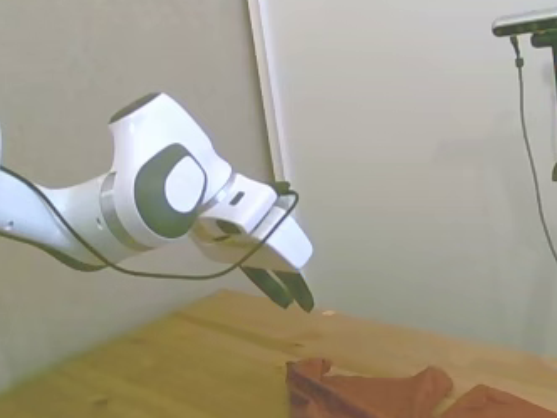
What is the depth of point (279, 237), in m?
0.77
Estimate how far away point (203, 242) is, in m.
0.90
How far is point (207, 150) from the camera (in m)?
0.77
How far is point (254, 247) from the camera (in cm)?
81.6
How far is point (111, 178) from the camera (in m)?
0.70
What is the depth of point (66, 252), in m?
0.73
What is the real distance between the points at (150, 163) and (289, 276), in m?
0.25
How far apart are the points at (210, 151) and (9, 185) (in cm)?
21.8
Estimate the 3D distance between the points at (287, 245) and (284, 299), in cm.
16.7
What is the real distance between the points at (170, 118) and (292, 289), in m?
0.27
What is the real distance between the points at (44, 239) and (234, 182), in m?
0.22
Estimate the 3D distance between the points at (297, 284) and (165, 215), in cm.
24.8
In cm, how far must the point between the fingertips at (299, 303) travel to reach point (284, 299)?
2.2
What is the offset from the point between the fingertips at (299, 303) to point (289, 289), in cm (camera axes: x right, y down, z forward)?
-1.2, -2.4, -4.7
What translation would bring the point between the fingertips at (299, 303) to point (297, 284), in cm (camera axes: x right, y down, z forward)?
-0.1, -3.0, -4.5
